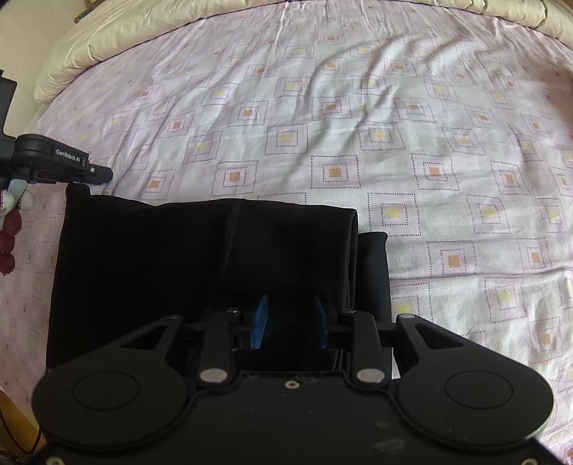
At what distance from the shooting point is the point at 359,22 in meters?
0.324

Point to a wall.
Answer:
(21,53)

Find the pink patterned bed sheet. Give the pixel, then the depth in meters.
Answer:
(394, 142), 0.220 meters

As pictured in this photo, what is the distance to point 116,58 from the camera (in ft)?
1.475

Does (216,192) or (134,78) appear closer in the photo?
(216,192)

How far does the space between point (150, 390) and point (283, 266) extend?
12.0cm

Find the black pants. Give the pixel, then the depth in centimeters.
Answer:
(201, 260), 17.4 centimeters

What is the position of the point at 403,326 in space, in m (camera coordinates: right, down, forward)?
(0.037, 0.031, 0.080)

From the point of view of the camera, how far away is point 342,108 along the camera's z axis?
244 mm

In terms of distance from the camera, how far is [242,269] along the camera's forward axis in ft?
0.547

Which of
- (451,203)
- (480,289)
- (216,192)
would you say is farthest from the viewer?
(216,192)

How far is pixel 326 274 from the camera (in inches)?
6.01

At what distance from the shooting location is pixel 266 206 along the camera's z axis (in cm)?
16.9

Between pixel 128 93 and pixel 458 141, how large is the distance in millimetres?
473

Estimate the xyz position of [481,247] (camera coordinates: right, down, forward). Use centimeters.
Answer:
(14.9, 1.0, 17.2)

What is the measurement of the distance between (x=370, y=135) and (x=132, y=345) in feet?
0.777

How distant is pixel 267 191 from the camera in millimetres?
216

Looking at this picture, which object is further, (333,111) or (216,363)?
(333,111)

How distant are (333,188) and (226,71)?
23.5 centimetres

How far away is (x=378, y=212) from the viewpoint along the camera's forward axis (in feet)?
0.648
